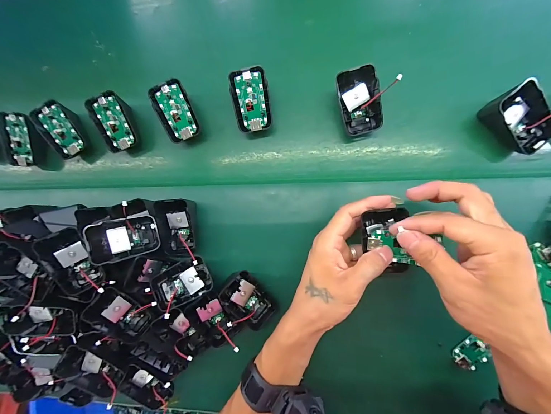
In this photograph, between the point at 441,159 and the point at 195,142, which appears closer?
the point at 441,159

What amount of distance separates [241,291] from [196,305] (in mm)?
55

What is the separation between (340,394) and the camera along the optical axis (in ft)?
1.02

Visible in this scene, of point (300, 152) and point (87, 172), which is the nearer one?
point (300, 152)

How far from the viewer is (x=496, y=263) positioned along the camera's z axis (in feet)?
0.61

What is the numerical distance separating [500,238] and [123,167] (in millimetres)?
412

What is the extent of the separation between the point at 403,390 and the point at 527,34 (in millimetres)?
433

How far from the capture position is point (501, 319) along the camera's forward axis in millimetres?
187

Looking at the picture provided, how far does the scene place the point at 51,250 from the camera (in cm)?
26.4

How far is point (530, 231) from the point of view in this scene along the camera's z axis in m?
0.29

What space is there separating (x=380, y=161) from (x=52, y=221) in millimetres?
405

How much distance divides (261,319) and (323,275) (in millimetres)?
117

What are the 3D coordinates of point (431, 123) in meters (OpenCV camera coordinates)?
(0.188, -0.099, 0.319)

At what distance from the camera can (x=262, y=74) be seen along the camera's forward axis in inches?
11.92

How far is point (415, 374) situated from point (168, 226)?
1.130 ft

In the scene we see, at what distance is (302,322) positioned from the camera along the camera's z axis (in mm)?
241

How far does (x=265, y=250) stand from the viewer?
0.33 metres

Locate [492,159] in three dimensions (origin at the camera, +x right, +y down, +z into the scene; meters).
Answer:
(0.247, -0.054, 0.303)

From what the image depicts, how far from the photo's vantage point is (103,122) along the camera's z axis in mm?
333

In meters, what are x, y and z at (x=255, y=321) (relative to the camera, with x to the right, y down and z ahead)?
(-0.024, 0.137, 0.306)

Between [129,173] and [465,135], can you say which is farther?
[129,173]
